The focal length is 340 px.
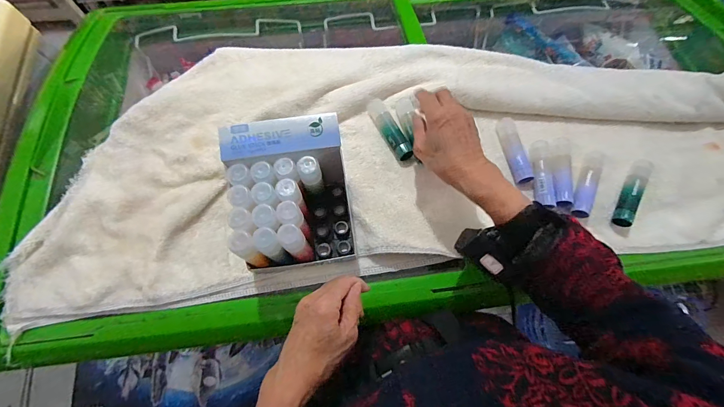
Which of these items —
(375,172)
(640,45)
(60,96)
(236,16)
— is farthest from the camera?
(640,45)

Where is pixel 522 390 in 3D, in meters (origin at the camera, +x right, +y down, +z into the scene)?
(0.103, 0.121, 0.219)

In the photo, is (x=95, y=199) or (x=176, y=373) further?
(x=176, y=373)

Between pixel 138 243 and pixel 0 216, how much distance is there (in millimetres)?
192

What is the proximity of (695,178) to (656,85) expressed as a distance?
14.5cm

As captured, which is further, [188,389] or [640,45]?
[188,389]

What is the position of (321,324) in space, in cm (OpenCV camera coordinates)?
(-3.6, 10.8, 30.3)

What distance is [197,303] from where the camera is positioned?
40.4cm

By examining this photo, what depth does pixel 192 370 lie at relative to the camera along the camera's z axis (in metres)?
1.211

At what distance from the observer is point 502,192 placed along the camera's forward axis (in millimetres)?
343

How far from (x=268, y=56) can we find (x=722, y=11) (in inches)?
33.25

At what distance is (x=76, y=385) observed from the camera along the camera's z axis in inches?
46.09

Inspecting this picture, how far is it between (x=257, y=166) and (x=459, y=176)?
0.688 feet

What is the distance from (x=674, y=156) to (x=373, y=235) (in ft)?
1.476

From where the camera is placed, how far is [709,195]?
47.5 centimetres

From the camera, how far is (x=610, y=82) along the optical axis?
0.496m

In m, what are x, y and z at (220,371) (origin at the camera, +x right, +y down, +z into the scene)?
(-0.502, 0.598, 1.207)

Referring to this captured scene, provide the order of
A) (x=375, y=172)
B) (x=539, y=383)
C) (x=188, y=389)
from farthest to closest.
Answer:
(x=188, y=389) > (x=375, y=172) > (x=539, y=383)

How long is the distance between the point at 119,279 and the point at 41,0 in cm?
211.3

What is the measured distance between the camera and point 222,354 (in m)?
1.222

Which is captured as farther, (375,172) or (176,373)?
(176,373)

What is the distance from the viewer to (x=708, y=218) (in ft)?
1.522

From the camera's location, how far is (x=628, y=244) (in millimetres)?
456
